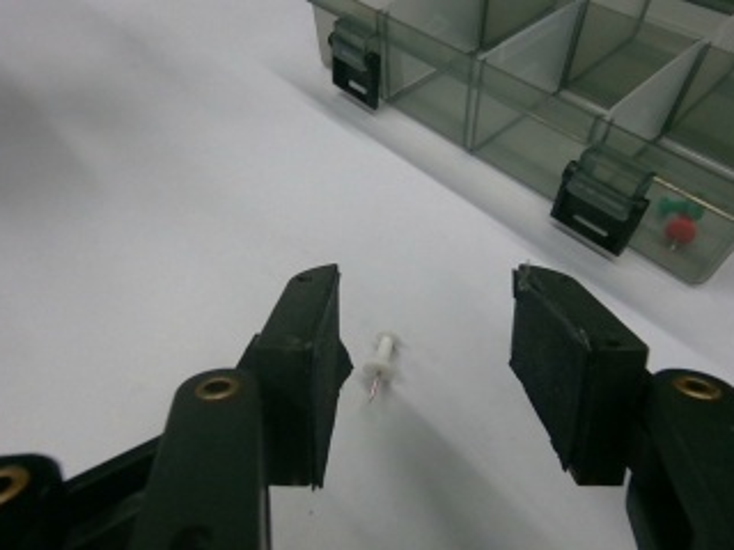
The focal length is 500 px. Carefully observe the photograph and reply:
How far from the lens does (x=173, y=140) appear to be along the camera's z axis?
0.707 feet

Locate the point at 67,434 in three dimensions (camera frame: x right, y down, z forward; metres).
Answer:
(-0.082, 0.044, 0.140)

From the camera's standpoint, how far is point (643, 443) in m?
0.066

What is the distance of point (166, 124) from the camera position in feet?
0.732

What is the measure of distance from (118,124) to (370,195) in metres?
0.123

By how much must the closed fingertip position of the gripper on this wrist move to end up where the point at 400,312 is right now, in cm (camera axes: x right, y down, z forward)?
(-0.3, 0.5, 4.5)

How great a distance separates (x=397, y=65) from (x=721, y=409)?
172 mm

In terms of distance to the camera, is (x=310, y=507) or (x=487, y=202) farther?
(x=487, y=202)

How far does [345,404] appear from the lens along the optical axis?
0.459 ft

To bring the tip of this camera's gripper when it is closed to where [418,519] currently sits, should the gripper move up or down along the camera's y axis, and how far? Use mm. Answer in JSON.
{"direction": "down", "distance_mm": 53}

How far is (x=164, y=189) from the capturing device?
0.198 m

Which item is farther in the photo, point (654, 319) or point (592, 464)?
point (654, 319)

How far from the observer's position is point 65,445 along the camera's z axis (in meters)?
0.138

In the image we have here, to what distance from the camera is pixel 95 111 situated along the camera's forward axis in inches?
9.15

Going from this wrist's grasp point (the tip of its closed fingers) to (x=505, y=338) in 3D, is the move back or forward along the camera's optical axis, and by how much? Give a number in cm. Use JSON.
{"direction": "forward", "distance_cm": 3.7}

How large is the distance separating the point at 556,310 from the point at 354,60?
0.160 metres

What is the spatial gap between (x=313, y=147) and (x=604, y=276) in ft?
0.403

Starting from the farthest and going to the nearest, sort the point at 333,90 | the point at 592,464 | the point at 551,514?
the point at 333,90
the point at 551,514
the point at 592,464

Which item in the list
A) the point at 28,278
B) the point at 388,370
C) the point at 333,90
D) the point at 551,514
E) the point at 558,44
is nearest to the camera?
the point at 551,514

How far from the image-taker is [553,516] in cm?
11.9

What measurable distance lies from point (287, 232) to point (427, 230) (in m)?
0.050

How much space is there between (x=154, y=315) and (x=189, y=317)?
1.1cm

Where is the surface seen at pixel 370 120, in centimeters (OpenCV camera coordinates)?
(0.2, -6.7, 21.7)

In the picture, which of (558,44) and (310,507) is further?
(558,44)

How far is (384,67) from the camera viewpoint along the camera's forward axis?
0.203 m

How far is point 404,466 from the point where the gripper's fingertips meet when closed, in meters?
0.047

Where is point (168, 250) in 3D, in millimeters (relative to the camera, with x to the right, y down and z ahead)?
(-70, -9, 178)
